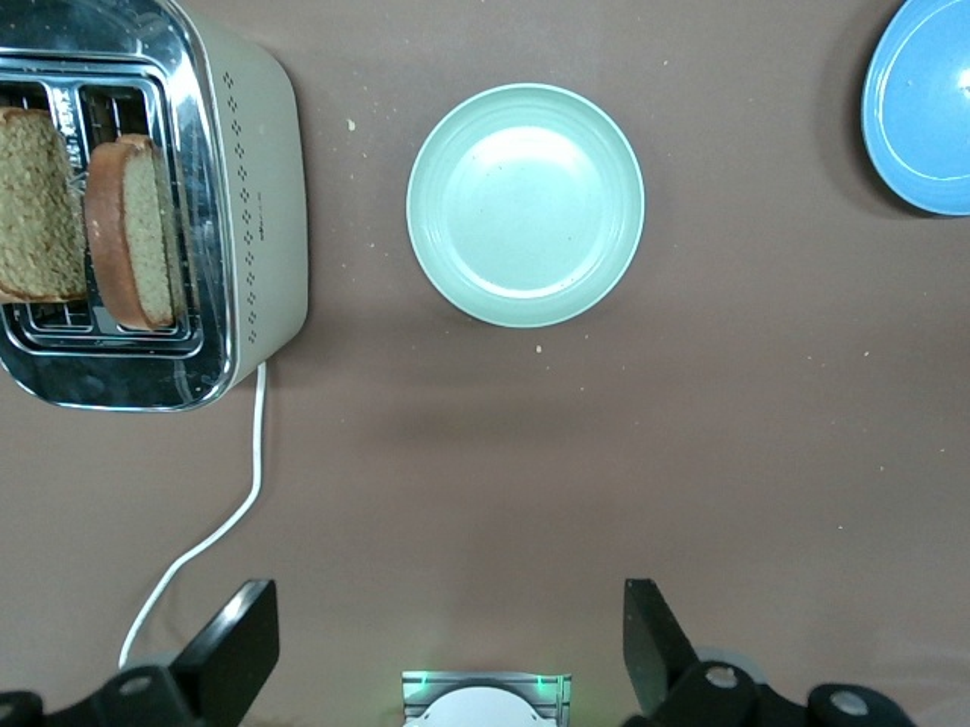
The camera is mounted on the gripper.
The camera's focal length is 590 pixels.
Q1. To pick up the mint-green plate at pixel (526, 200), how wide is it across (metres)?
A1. about 0.199 m

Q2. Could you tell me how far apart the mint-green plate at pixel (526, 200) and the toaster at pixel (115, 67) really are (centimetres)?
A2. about 30.2 cm

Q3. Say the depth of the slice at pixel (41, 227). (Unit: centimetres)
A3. about 33.7 cm

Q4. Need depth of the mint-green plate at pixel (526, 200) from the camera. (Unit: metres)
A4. about 0.504 m

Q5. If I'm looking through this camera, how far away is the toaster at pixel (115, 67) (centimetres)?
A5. about 31.3 cm

